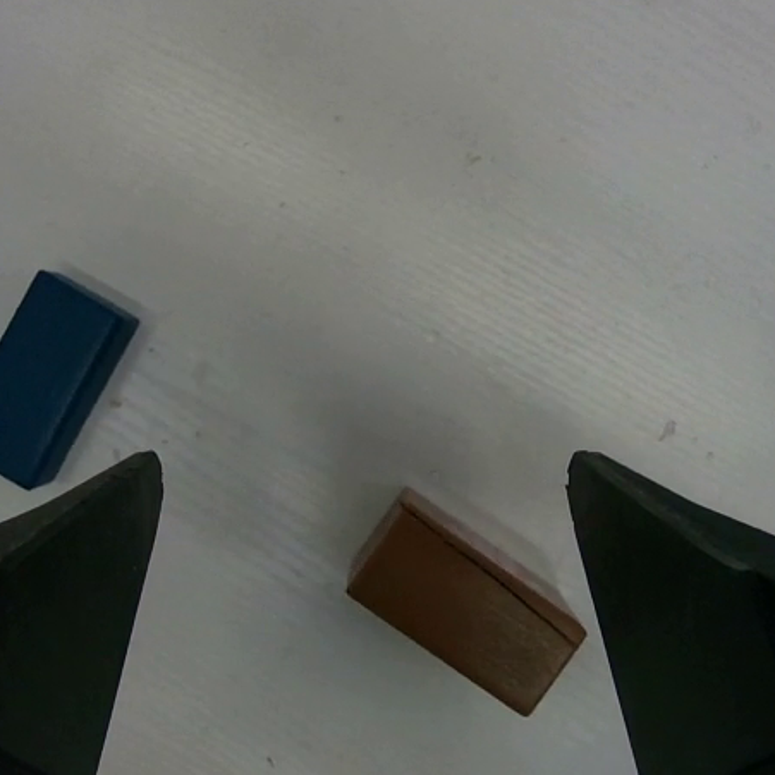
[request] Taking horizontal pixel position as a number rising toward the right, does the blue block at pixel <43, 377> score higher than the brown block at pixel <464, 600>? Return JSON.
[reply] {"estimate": "no"}
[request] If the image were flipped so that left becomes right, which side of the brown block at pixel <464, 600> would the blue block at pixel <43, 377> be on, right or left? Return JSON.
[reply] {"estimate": "right"}
